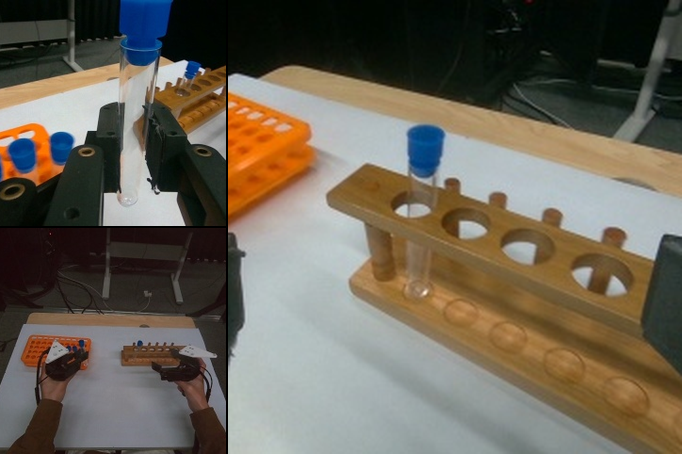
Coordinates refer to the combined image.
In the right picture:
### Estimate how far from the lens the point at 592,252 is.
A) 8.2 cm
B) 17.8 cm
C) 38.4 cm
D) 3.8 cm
B

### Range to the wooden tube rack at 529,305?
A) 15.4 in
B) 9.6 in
B

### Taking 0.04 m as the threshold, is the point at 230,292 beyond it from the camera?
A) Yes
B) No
A

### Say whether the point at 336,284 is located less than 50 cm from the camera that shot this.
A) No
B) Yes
B

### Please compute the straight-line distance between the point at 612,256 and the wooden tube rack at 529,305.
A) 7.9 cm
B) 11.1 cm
A

